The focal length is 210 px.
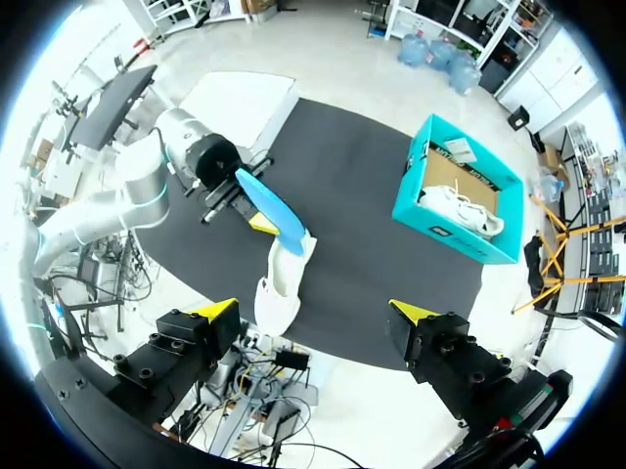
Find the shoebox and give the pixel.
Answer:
(460,191)

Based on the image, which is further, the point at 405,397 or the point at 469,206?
the point at 405,397

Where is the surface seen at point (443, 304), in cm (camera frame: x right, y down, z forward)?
(38.7, 22.2, 50.6)

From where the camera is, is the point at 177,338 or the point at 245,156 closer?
the point at 177,338

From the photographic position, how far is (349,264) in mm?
529

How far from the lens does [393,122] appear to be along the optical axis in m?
1.441

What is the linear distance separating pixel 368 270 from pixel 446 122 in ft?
1.531

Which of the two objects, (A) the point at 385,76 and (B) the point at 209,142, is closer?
(B) the point at 209,142

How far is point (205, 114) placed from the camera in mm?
498

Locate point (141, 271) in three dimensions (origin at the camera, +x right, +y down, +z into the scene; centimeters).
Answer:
(-146.3, 34.4, 126.8)

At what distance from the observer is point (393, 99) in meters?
1.478

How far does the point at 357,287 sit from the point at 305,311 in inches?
5.87

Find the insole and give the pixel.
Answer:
[272, 207]

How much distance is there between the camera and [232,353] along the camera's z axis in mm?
1017

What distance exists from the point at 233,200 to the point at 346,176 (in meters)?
0.365

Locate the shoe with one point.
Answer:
(279, 283)

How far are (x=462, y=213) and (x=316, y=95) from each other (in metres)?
1.566

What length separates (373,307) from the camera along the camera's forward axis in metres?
0.512

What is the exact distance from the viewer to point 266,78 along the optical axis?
0.515 metres

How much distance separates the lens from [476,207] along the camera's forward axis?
17.22 inches
